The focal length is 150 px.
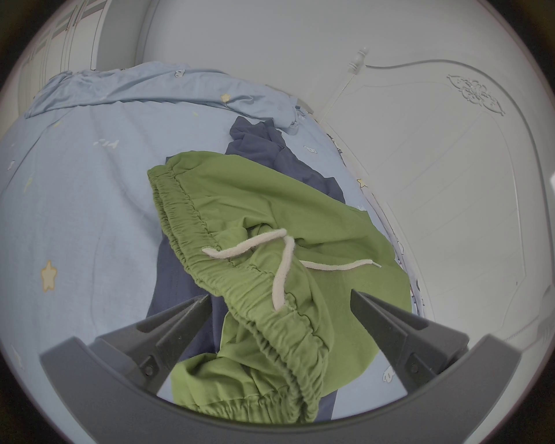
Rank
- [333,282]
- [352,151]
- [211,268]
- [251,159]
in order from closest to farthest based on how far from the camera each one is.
[211,268] → [333,282] → [251,159] → [352,151]

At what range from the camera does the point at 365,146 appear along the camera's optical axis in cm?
52.7

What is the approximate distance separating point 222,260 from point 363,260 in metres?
0.179

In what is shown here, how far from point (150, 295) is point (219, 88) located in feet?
1.836

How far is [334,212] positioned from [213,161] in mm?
175

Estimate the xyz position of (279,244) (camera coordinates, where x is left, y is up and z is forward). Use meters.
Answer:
(-0.003, -0.018, 0.122)

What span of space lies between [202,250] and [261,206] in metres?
0.093

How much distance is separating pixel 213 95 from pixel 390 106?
0.649m

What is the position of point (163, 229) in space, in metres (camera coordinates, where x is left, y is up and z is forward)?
(0.101, -0.007, 0.113)

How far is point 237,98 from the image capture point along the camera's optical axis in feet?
1.270

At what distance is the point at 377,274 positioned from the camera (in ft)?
0.591

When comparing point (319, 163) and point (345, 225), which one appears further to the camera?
point (319, 163)

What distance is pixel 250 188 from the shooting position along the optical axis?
0.185 m

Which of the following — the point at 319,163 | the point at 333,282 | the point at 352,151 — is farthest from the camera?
the point at 352,151

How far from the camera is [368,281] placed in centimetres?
17.0

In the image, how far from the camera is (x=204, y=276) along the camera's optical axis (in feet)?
0.299

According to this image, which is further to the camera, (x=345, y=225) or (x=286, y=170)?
(x=286, y=170)

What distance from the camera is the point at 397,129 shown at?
1.282 feet

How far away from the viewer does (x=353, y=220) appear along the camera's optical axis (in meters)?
0.194

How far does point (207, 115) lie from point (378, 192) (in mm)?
600

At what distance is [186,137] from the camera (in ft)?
0.818

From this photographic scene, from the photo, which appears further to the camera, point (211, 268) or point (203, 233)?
point (203, 233)

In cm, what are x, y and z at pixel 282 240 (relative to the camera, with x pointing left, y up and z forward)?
(-0.5, -1.6, 12.6)
